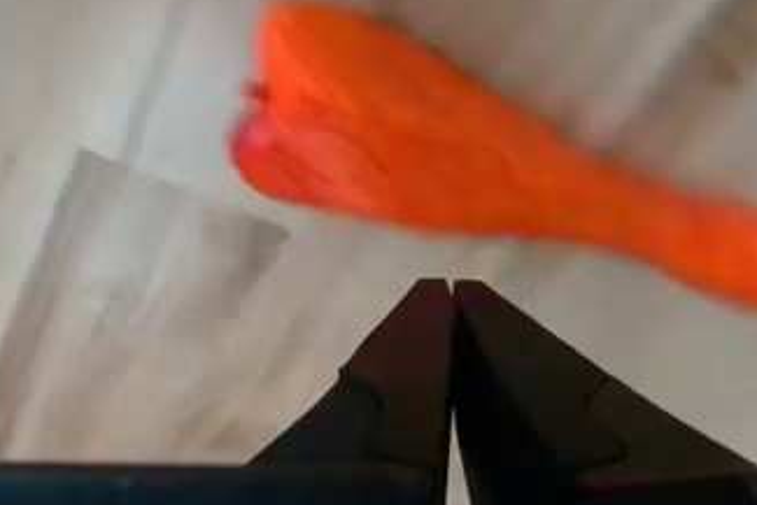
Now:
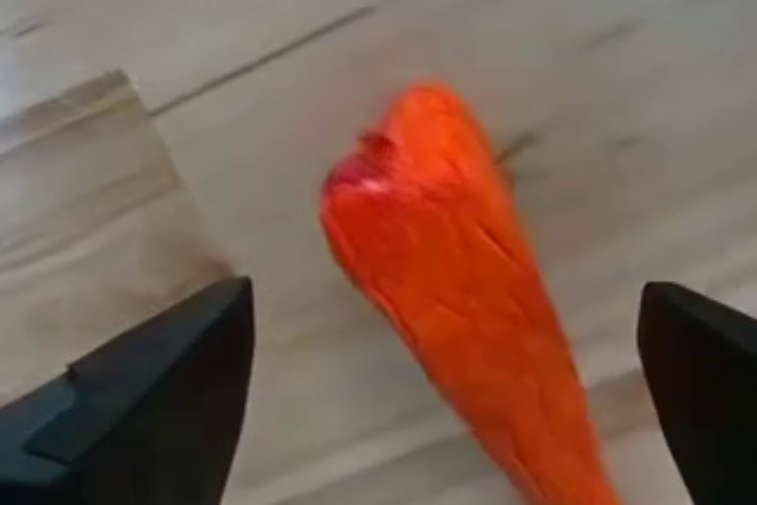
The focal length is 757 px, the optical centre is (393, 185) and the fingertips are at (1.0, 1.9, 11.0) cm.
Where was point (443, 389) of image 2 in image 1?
[451, 230]
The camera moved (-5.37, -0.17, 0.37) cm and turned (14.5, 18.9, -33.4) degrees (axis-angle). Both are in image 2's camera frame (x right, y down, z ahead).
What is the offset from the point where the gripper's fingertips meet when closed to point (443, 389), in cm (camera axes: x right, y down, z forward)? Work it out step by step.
Match in image 1: (451, 230)
Lens distortion: small
Without the rotation = (451, 230) rotated by (-14.5, -18.9, 33.4) degrees = (110, 377)
Disparity in x = 110 − 443 = -333 px
Pixels from centre = 110 − 393 = -283 px
Depth = (focal length × move right − pixels from centre × move ahead) ÷ disparity = (757 × (-5.37) − (-283) × 0.37) ÷ (-333) = (-4065.09 − (-104.71)) ÷ (-333) = -3960.38 ÷ (-333) = 11.9 cm
Right of the camera = (x − centre x) × depth ÷ focal length = (443 − 393) × 11.9 ÷ 757 = 0.8 cm
Down from the camera = (y − centre y) × depth ÷ focal length = (389 − 185) × 11.9 ÷ 757 = 3.2 cm
From the fingertips = (right, down, depth) − fingertips = (0.8, 3.2, 11.9) − (1.0, 1.9, 11.0) = (-0.2, 1.3, 0.9) cm
Between the fingers? maybe
